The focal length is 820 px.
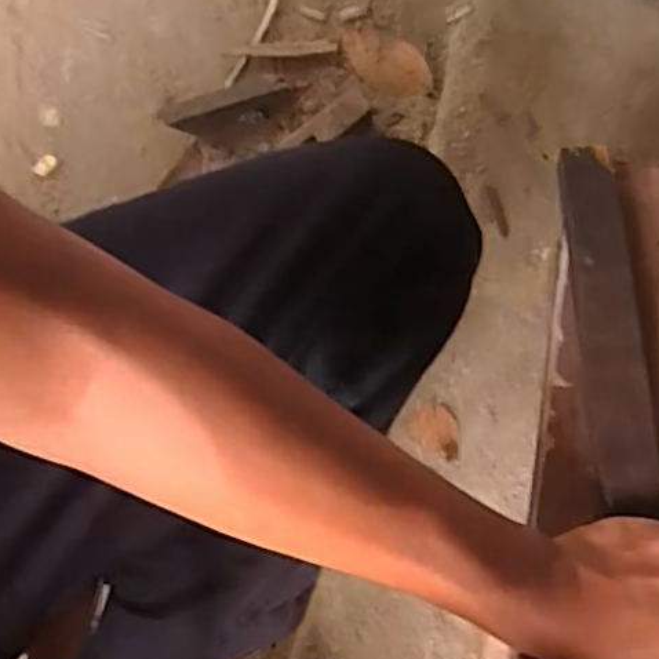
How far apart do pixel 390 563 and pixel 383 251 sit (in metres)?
0.166

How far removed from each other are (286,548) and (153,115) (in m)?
0.628

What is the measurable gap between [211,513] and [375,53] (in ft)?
2.101

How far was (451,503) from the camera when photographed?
35.8 cm

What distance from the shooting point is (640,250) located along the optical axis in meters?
0.482

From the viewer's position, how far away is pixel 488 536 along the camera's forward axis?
0.367m

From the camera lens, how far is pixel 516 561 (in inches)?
14.65

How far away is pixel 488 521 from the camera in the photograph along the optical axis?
374 millimetres

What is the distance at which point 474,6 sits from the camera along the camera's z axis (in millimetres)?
839

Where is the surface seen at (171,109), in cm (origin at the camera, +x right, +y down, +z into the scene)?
(-14.3, -20.7, 82.3)

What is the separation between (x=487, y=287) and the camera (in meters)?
0.710

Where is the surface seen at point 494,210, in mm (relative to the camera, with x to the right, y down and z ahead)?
(149, -104, 719)

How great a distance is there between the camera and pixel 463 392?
0.688 metres

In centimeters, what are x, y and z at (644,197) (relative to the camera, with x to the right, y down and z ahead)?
(19.6, -8.1, 49.1)

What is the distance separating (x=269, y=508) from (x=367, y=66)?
63.3 cm

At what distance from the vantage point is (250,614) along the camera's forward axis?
50.4 cm
